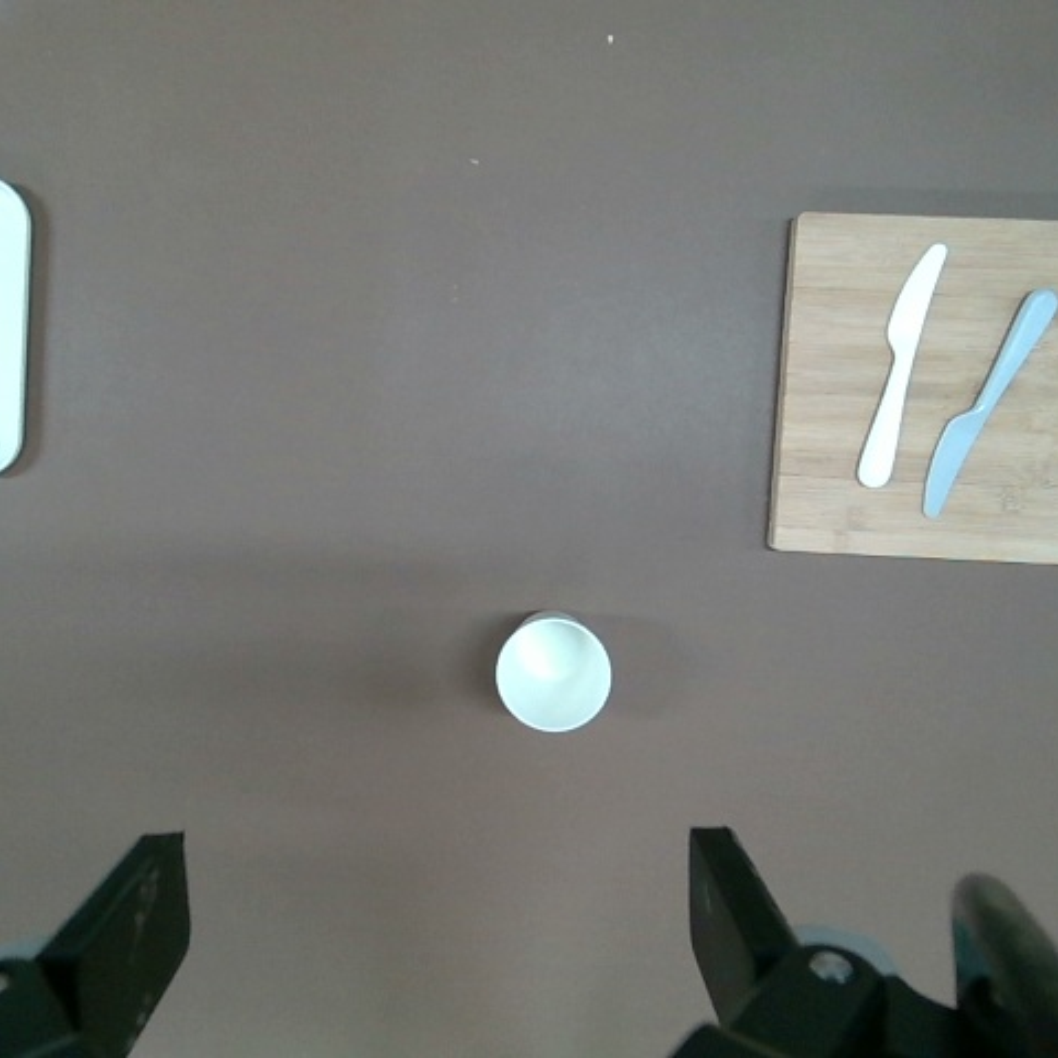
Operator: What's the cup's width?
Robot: roughly 77 millimeters
